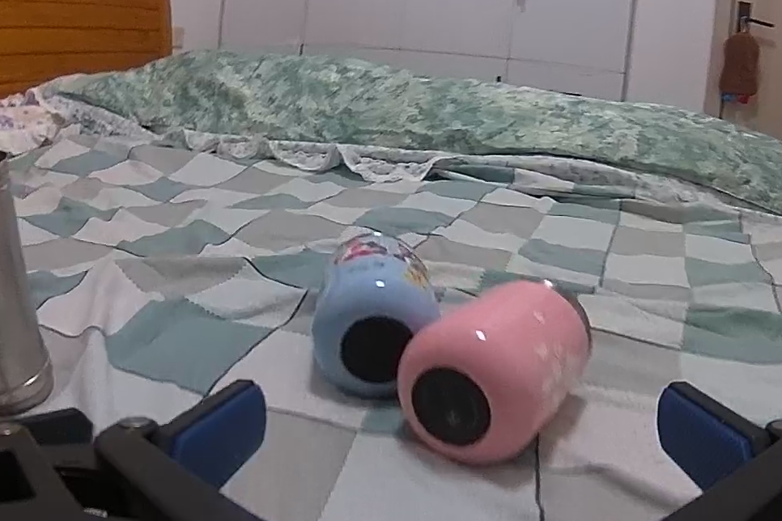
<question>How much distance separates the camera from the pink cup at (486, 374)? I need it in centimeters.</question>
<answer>28.6 centimeters</answer>
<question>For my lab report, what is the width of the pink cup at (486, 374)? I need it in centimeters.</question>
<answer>7.7 centimeters</answer>
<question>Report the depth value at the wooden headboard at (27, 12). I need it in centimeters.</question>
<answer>129.3 centimeters</answer>
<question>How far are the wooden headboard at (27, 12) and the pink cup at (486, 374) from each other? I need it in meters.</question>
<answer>1.773 meters</answer>
